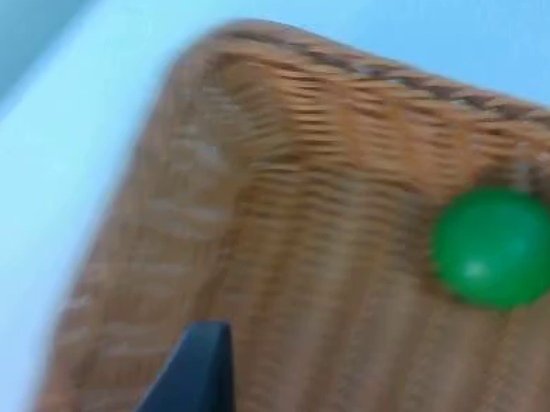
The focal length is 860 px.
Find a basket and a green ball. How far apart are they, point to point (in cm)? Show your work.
Basket: at (298, 159), depth ≈ 36.1 cm
Green ball: at (498, 246), depth ≈ 31.1 cm
Gap in the image plane ≈ 7.5 cm
Depth gap = 36.1 − 31.1 = 5.0 cm
Straight-line distance = √(gap in the image plane² + depth gap²) = √(7.5² + 5.0²) = 9.0 cm
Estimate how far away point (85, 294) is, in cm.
30.2
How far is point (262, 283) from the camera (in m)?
0.345
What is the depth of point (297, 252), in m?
0.347
